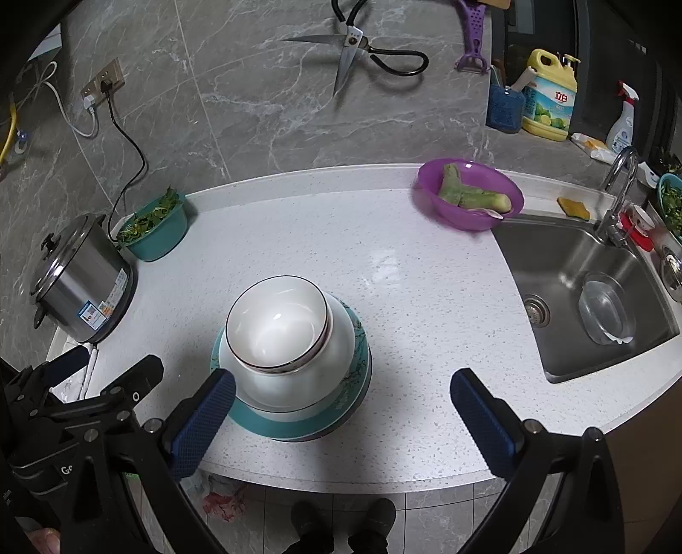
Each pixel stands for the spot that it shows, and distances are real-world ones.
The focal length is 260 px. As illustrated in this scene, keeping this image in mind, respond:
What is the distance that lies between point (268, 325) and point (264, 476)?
0.168 meters

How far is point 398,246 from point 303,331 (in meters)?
0.225

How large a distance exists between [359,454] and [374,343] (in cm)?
13.1

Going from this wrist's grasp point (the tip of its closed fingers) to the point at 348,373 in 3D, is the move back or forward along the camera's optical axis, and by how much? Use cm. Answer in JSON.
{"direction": "forward", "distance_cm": 10.1}

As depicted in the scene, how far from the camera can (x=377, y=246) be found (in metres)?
0.407

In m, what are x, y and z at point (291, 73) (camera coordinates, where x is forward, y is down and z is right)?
(0.325, -0.381, -0.085)

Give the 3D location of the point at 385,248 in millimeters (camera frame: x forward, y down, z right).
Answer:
(402, -72, 70)

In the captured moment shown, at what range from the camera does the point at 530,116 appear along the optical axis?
0.340 m

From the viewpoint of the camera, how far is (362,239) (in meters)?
0.422

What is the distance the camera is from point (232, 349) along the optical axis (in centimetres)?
21.9

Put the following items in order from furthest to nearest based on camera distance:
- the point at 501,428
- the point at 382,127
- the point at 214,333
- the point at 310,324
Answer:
the point at 382,127, the point at 214,333, the point at 310,324, the point at 501,428

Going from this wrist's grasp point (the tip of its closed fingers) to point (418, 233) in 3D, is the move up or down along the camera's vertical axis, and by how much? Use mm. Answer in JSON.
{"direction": "up", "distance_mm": 138}

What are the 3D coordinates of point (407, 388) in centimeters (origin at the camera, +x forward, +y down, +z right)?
(26.7, 10.4, 7.3)

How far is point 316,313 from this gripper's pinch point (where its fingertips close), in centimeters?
12.4

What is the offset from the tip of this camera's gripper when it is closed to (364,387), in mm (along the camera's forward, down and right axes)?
(118, 57, 22)

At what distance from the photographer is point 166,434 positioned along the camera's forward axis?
5.8 cm

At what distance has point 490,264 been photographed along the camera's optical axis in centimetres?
35.8

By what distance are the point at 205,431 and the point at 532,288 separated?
0.719m

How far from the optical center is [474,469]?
0.652ft

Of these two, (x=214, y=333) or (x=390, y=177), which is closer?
(x=214, y=333)

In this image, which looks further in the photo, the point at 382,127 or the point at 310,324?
the point at 382,127

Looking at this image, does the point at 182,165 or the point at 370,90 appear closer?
the point at 370,90

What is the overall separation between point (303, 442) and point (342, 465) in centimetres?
4.8

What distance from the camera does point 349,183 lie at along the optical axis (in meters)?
0.512

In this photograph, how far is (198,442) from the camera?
68 mm

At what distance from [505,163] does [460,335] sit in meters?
0.439

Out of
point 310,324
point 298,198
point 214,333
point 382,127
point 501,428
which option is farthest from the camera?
point 298,198
